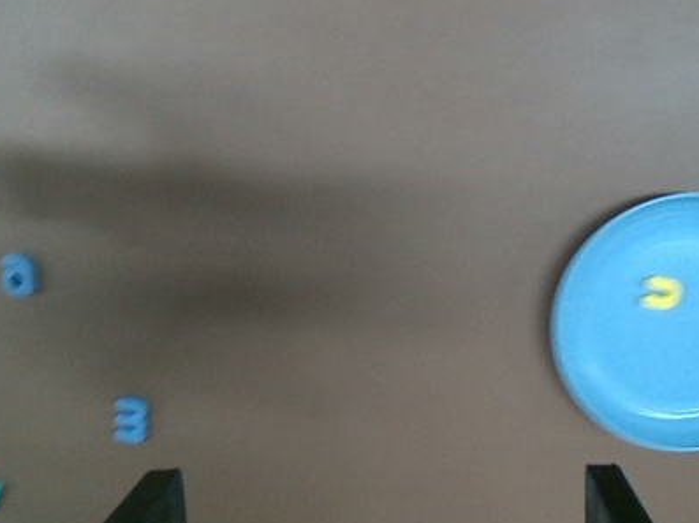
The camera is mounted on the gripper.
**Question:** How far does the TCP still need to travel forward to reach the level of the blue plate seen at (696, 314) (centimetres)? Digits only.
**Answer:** 34.7

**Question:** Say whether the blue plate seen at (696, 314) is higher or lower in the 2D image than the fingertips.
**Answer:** higher

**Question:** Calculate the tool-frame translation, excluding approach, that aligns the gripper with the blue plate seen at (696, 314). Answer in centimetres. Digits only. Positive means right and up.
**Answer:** [21.5, -4.6]

